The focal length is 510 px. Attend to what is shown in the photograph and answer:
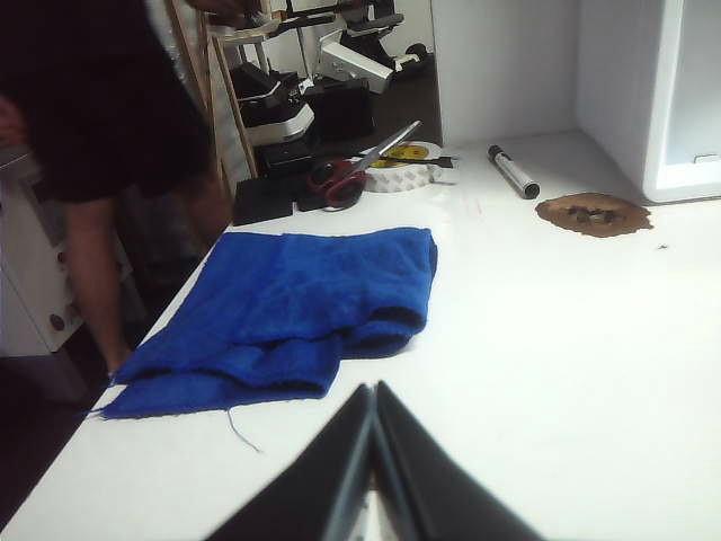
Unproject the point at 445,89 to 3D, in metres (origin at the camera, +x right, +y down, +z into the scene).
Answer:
(0.104, -0.253, 0.709)

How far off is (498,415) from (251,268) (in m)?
0.266

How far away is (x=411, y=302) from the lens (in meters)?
0.350

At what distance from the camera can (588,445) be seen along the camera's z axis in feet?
0.924

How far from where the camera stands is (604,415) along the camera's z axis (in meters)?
0.296

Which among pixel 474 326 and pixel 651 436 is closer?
pixel 651 436

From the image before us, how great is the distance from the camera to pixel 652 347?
13.13 inches

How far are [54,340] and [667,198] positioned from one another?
174.4 cm

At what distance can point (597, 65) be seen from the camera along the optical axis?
1.988ft

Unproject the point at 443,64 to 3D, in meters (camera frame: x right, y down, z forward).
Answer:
(0.098, -0.280, 0.691)

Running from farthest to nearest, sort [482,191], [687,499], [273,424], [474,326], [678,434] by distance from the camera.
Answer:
[482,191] > [474,326] > [273,424] > [678,434] > [687,499]

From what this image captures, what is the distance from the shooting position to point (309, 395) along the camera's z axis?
0.348 m

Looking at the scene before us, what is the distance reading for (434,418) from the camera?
31.5 cm

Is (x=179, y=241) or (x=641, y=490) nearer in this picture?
(x=641, y=490)

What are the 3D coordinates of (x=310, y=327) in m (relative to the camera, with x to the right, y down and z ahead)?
(-0.044, 0.040, 0.371)

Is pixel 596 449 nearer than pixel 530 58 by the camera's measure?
Yes

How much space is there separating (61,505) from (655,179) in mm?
531

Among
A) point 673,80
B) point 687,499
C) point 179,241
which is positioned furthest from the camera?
point 179,241

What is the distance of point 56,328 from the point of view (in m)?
1.642

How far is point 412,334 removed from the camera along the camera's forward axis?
1.144 ft

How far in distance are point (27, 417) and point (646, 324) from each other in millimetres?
1850

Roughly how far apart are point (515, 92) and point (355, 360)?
501mm

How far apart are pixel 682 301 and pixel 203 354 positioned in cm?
34.6
